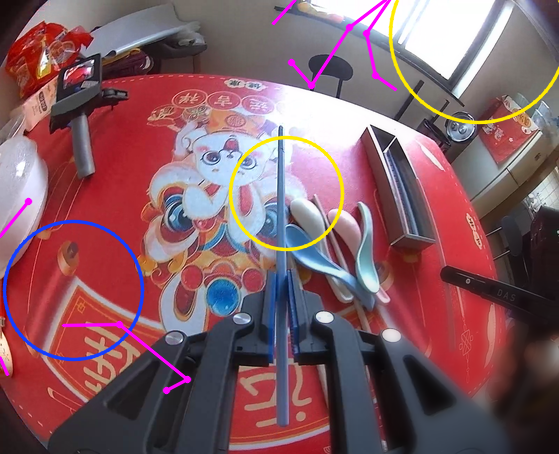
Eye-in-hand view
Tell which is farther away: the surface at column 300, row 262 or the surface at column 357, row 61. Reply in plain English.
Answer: It's the surface at column 357, row 61.
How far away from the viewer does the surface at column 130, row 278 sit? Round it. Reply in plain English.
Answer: That's 19 cm.
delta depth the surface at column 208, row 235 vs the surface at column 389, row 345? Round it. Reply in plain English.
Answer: Looks like 18 cm.
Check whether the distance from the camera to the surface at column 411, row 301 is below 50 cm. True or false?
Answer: true
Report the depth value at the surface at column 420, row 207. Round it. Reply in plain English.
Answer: 34 cm.
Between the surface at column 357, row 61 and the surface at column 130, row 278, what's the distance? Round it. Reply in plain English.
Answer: It comes to 142 cm.
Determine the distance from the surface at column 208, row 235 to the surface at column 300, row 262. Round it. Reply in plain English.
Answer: Around 11 cm.
